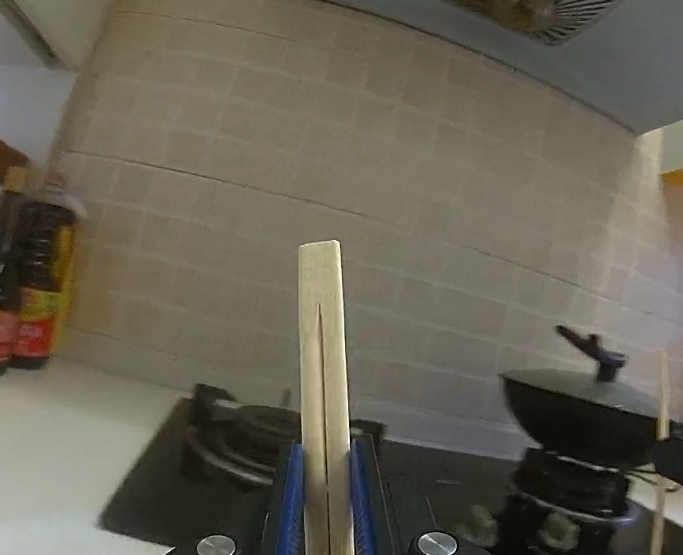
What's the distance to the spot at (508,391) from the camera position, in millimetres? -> The spot at (508,391) lies at roughly 625 mm from the camera.
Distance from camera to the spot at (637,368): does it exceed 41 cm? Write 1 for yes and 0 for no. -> 1
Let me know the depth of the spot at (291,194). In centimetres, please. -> The spot at (291,194) lies at roughly 81.0 cm from the camera.
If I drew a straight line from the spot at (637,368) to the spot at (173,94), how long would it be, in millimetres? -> Measured point to point, the spot at (637,368) and the spot at (173,94) are 1100 mm apart.
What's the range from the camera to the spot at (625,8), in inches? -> The spot at (625,8) lies at roughly 24.1 in from the camera.
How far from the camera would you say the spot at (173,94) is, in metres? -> The spot at (173,94) is at a depth of 0.780 m.
